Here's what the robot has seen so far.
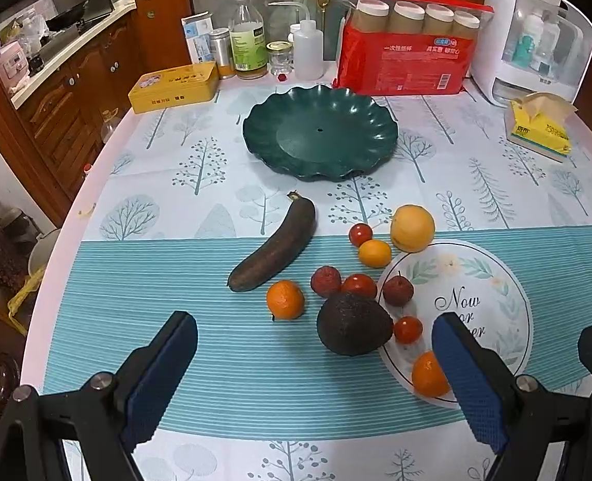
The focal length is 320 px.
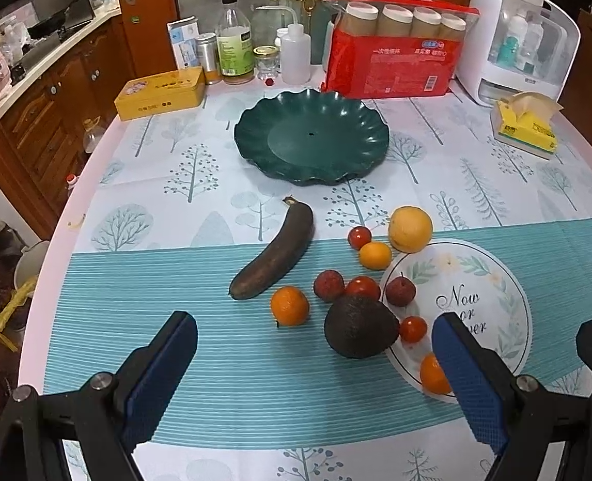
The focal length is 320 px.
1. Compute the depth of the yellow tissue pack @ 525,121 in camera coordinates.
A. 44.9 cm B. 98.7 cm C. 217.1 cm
A
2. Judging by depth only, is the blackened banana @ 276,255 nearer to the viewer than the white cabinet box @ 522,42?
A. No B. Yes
B
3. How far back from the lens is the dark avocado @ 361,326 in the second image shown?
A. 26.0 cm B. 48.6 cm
A
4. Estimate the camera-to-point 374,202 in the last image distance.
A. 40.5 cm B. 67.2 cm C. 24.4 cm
A
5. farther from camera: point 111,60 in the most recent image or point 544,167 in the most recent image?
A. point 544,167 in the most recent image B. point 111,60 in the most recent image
B
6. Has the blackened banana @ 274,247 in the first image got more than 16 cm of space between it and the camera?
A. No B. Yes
B
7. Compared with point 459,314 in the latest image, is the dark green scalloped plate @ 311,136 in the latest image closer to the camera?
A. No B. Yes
A
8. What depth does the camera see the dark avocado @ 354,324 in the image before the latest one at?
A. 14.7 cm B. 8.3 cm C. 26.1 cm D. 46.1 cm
C
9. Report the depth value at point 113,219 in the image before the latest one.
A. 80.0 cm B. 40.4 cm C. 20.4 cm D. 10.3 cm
B
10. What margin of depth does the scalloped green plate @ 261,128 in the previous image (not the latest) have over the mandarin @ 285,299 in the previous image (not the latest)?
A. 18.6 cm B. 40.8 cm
A
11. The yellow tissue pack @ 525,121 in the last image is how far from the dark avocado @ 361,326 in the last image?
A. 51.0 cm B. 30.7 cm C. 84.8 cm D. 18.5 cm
A
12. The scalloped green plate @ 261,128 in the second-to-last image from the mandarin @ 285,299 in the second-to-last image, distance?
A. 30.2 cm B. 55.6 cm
A
